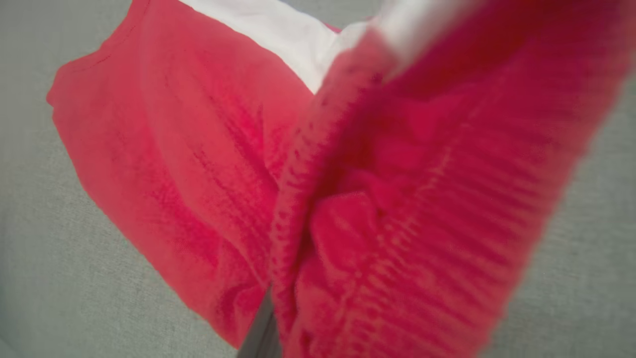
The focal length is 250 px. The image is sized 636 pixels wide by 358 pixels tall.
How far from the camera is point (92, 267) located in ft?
0.609

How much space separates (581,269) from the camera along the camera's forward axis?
9.8cm

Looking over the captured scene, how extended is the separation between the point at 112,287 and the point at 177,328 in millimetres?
69

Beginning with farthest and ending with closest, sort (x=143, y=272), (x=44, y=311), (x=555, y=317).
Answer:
(x=44, y=311)
(x=143, y=272)
(x=555, y=317)

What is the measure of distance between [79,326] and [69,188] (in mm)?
117

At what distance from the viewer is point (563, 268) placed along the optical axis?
10.0 centimetres

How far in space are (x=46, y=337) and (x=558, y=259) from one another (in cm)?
37.0

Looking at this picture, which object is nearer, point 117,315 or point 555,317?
point 555,317

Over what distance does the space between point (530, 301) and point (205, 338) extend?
16.8 centimetres

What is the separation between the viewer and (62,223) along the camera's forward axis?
0.679 ft

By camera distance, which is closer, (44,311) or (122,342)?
(122,342)

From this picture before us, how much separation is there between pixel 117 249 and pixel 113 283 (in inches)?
0.95

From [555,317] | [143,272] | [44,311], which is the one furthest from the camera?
[44,311]

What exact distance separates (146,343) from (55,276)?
0.410ft

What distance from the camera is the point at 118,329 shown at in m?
0.171

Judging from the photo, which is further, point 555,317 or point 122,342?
point 122,342

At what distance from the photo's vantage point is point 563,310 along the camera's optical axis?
97 mm

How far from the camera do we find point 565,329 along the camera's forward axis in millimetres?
96

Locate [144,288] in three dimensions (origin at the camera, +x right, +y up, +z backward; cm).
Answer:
(-11.8, -6.0, -16.5)

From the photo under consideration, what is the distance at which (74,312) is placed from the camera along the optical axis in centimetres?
19.0

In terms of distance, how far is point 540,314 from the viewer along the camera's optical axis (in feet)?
0.326

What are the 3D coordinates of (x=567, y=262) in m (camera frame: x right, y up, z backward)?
(0.106, -0.027, -0.100)

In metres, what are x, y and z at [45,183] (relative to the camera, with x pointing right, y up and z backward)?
(-0.264, 0.016, -0.226)
